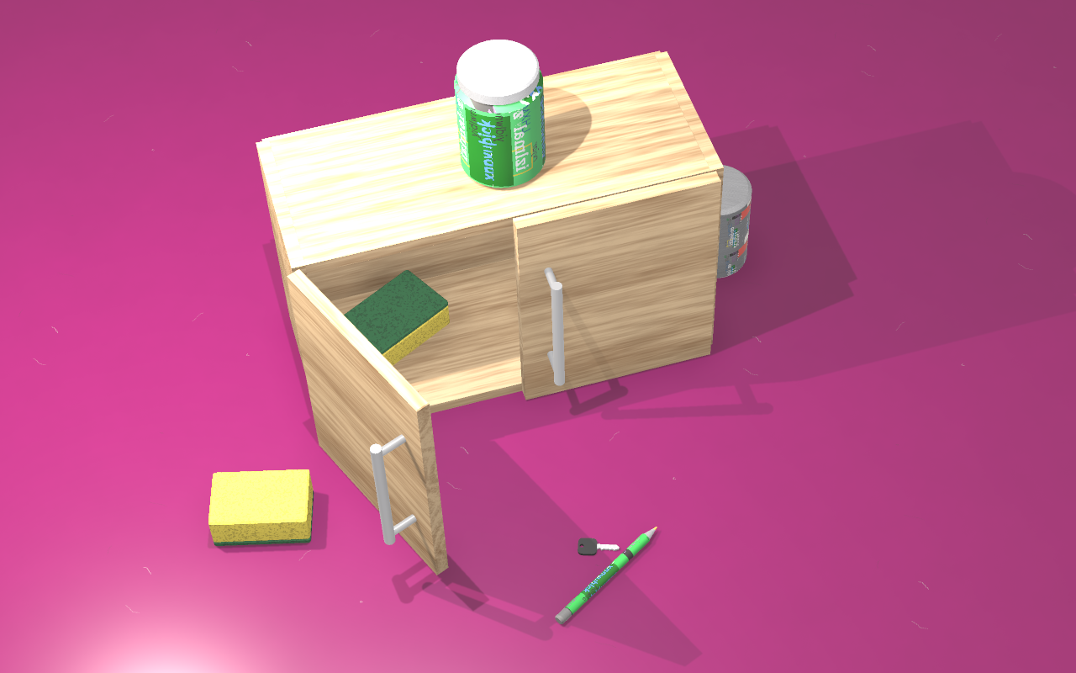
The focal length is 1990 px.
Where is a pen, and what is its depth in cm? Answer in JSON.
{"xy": [603, 577], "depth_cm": 192.7}
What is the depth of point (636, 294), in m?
1.995
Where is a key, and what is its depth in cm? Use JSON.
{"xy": [593, 547], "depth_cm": 195.8}
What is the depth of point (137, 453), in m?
2.049
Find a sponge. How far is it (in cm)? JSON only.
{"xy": [400, 316], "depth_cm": 209.1}
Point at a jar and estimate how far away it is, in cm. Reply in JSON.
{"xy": [500, 113], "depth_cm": 181.8}
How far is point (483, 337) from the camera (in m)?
2.117
